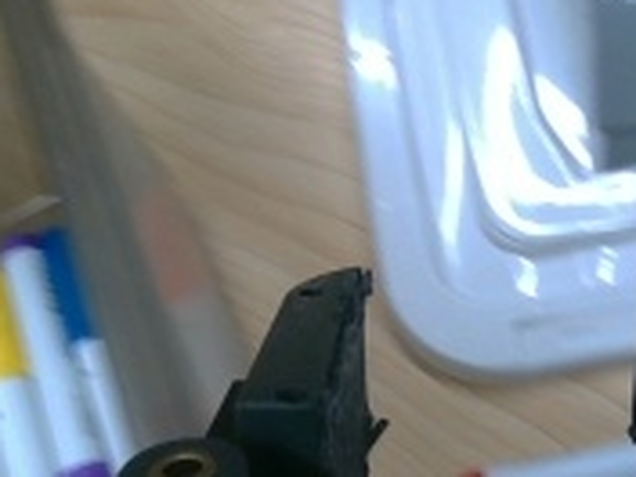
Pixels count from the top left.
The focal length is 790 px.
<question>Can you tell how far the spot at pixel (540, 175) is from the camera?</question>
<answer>0.251 m</answer>
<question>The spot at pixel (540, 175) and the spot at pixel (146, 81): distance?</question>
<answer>0.159 m</answer>
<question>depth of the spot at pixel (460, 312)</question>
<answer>0.239 m</answer>
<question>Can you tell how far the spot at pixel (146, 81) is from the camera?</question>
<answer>0.321 m</answer>
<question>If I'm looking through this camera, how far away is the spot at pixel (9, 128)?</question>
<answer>0.332 m</answer>
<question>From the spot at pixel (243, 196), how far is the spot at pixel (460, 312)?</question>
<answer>0.093 m</answer>
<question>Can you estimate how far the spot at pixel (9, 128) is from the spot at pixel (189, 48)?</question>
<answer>0.078 m</answer>
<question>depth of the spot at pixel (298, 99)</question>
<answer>0.298 m</answer>
